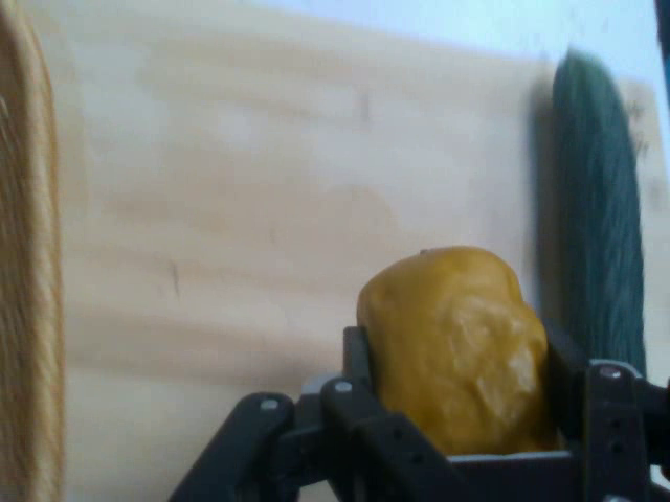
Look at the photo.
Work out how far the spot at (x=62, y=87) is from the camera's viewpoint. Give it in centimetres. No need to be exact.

I'd say 28 centimetres.

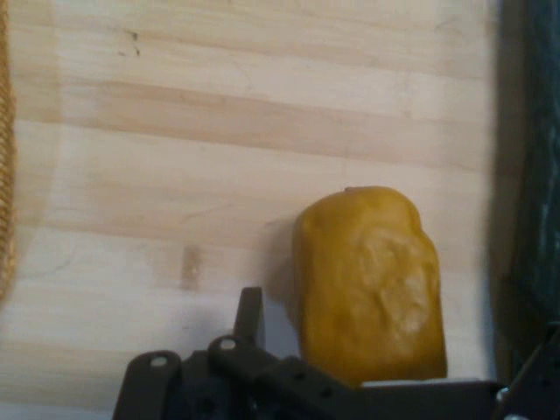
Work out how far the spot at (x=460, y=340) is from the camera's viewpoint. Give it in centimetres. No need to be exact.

I'd say 24 centimetres.

